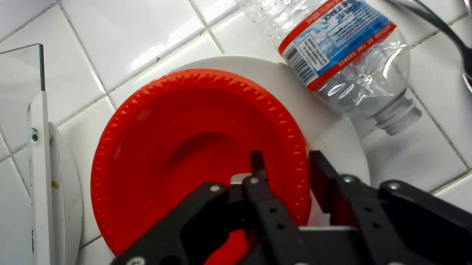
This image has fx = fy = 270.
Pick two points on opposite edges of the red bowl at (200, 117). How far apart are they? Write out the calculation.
True size ≈ 14.6 cm
Edge pixels: (91, 172), (303, 137)
Size in pixels = √((303 - 91)² + (172 - 137)²) = 215 px
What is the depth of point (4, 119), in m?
0.264
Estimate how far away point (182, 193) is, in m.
0.220
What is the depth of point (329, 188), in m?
0.131
